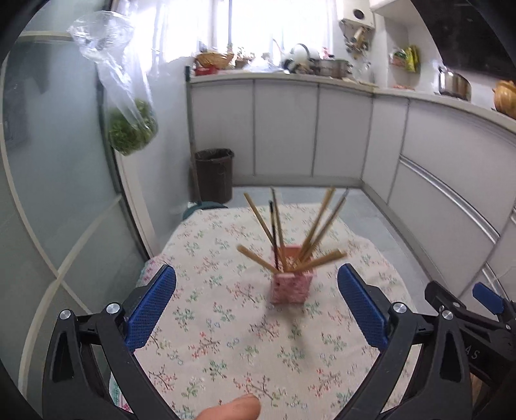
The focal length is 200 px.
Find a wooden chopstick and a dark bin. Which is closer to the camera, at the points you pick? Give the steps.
Wooden chopstick: at (334, 256), depth ≈ 23.8 cm
Dark bin: at (213, 163), depth ≈ 103.7 cm
Comparison: 23.8 < 103.7
Closer to the camera: wooden chopstick
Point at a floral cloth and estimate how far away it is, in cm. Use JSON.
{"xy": [219, 343], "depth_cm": 29.0}
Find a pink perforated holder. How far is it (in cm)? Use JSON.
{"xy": [289, 288], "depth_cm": 33.5}
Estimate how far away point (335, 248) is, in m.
0.492
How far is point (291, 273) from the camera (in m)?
0.314
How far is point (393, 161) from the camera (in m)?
0.937
